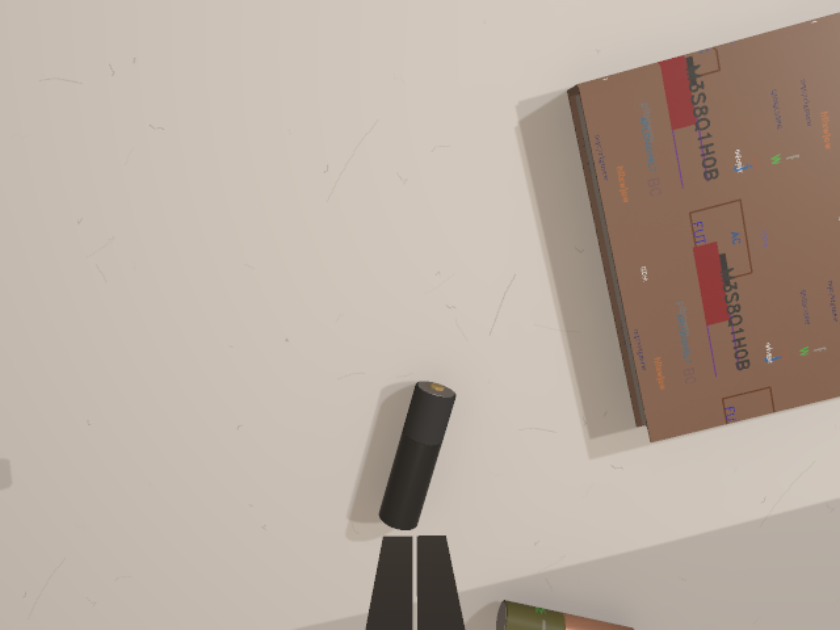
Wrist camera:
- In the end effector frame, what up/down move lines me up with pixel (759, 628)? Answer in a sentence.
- The up/down move of the end effector in its own frame that lines it up with pixel (759, 628) is 10.3 centimetres down.
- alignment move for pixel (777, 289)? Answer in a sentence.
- To aim the arm at pixel (777, 289), jog it 11.5 centimetres right and 3.0 centimetres up.
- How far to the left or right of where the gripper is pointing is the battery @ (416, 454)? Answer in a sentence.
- The lateral move that lines the hand up with the battery @ (416, 454) is 0.1 centimetres right.
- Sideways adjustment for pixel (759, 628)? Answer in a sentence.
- In the left-right direction, pixel (759, 628) is displaced from the claw by 13.1 centimetres right.
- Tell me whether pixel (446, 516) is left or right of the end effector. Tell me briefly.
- To grasp pixel (446, 516), the jaws have to slide right.
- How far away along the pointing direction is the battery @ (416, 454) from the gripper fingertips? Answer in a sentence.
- The forward offset of the battery @ (416, 454) from the gripper's fingertips along the tool axis is 10.4 centimetres.
